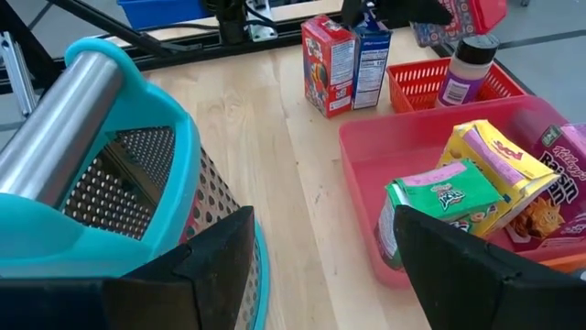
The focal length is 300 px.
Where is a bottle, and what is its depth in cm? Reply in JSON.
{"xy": [471, 62], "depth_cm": 36.7}
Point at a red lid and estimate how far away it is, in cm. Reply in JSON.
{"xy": [489, 18], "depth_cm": 30.2}
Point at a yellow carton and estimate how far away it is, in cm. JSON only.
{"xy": [519, 177], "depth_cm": 21.6}
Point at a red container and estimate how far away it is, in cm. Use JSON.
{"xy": [391, 145], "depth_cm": 38.2}
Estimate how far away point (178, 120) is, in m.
0.189
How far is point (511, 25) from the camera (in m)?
2.154
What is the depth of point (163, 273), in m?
0.059
